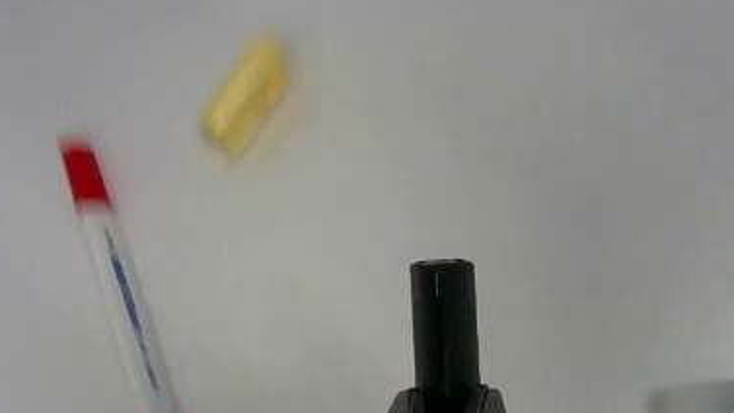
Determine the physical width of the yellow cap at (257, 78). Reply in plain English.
19 mm
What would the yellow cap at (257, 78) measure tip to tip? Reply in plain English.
I'd guess 41 mm.
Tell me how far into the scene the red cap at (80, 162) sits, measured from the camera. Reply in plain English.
About 290 mm from the camera.
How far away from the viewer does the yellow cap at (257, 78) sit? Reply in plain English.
About 276 mm from the camera.
